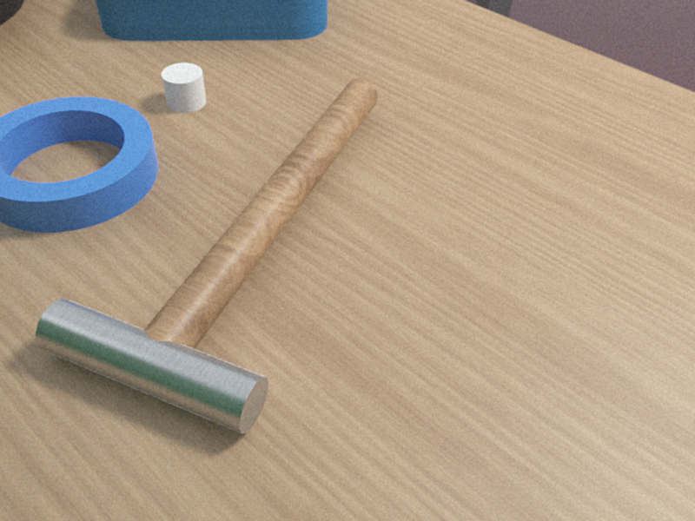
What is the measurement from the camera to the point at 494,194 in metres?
0.426

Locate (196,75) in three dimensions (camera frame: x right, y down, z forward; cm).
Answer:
(-10.8, -13.3, 47.1)

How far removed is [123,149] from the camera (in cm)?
40.6

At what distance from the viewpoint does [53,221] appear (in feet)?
1.251

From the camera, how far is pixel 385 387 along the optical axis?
32.0cm

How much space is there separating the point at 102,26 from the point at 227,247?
31.6cm

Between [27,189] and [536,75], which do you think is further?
[536,75]

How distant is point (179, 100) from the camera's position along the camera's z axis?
472mm

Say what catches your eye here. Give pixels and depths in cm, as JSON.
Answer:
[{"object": "hammer", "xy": [208, 293], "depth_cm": 32.7}, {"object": "cylinder", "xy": [184, 88], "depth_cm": 46.5}]

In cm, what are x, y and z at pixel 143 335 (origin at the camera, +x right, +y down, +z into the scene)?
(-9.4, 3.5, 30.5)

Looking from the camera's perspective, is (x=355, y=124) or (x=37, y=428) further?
(x=355, y=124)

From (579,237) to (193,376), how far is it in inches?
9.66

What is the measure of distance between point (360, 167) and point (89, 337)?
212 millimetres

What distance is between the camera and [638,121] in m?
0.493

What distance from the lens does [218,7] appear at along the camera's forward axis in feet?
1.760

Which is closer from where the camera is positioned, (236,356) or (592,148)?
(236,356)

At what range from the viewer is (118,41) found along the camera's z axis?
1.804 feet
